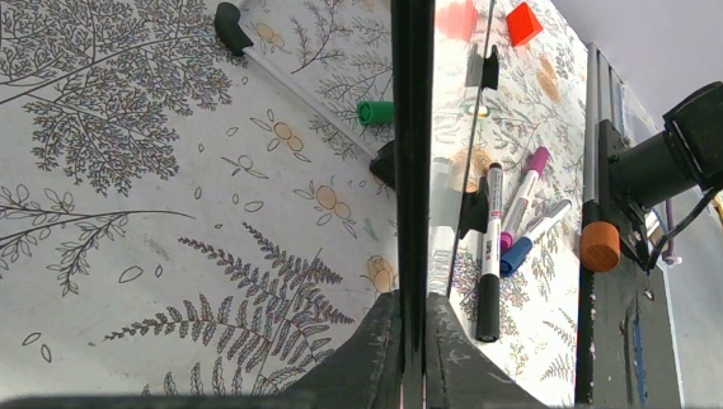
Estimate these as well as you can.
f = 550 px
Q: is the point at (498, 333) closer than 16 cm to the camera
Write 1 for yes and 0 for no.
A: 0
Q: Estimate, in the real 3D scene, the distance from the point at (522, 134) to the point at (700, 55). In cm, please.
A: 47.6 cm
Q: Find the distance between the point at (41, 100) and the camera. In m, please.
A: 0.194 m
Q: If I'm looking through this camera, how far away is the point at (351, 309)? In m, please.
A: 0.235 m
